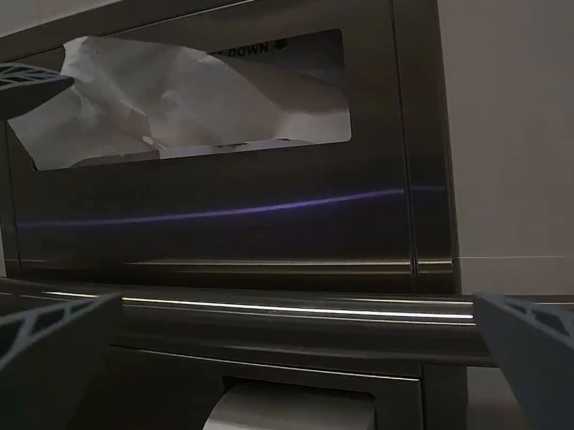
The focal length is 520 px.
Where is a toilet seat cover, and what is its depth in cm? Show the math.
Location: (157, 102)
Endpoints: (172, 44), (183, 156)
Apparent size = √((183 - 172)² + (156 - 44)²) = 113 px
Real size ≈ 8.8 cm
Distance from the camera = focal length × real size / apparent size = 520 × 8.8 / 113 = 40.5 cm
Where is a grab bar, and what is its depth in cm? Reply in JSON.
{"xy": [364, 313], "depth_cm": 29.0}
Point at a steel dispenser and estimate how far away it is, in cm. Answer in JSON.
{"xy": [231, 213], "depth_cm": 39.5}
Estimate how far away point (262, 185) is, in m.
0.382
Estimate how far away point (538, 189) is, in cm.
30.9
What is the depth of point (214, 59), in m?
0.394
